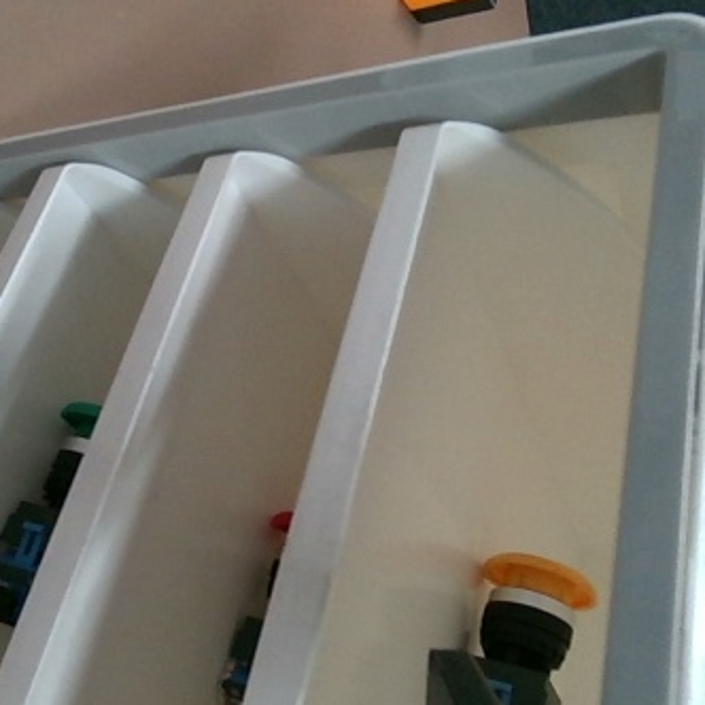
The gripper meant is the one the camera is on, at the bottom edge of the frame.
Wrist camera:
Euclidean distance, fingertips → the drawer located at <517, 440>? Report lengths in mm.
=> approx. 149 mm
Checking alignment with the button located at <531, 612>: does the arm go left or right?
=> right
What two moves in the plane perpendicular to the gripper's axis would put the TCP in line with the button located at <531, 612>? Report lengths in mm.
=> 108 mm to the right, 23 mm down
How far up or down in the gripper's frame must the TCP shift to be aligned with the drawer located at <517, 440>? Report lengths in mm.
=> 35 mm up
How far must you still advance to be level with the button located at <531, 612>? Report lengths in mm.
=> approx. 105 mm
